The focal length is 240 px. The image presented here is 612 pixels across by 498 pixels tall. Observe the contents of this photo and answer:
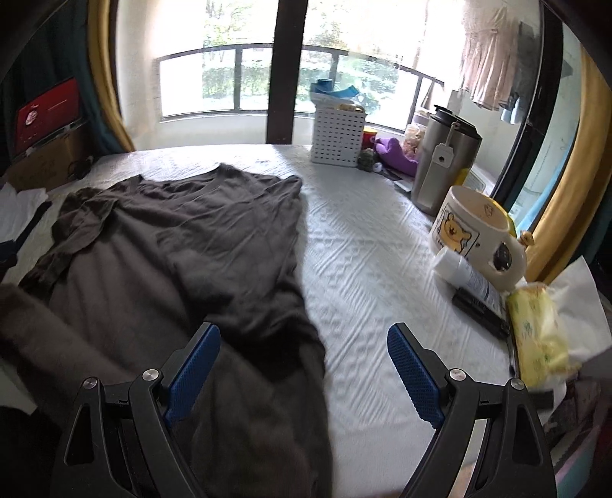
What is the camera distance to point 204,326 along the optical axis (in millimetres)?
104

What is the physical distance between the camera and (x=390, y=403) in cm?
15.3

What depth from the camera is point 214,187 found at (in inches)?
13.16

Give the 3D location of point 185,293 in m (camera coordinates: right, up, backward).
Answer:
(-0.102, -0.026, -0.185)

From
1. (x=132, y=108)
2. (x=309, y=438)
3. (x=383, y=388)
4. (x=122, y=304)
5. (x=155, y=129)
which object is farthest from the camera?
(x=155, y=129)

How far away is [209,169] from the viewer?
39.1cm

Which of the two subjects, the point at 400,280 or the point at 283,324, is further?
the point at 400,280

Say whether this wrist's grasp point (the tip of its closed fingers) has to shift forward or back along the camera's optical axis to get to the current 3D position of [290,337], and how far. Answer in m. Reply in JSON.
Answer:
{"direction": "forward", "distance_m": 0.039}

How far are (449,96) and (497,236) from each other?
1968 millimetres

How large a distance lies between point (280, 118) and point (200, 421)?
58.3 cm

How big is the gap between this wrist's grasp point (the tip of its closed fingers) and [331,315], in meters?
0.082

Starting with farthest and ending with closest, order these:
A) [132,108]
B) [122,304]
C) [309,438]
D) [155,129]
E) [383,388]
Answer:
1. [155,129]
2. [132,108]
3. [122,304]
4. [383,388]
5. [309,438]

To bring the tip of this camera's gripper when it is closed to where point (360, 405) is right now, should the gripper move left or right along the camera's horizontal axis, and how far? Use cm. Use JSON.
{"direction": "right", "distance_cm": 4.3}

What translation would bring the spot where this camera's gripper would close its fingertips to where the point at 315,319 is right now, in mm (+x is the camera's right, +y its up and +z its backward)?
(9, -13, -75)

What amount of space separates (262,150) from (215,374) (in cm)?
46.1

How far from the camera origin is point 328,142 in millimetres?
397

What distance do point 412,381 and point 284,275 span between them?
148 millimetres

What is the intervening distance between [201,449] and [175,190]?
1.156ft

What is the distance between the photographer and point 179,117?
5.022 ft

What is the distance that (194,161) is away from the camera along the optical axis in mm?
414

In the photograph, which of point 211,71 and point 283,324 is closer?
point 283,324

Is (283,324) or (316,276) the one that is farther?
(316,276)

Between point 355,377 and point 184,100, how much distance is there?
87.74 inches

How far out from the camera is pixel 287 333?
0.168m

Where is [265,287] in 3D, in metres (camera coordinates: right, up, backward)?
(-0.033, -0.021, -0.200)

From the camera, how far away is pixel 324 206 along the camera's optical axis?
0.325 m

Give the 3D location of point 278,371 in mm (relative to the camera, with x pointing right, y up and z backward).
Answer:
(-18, -79, -159)
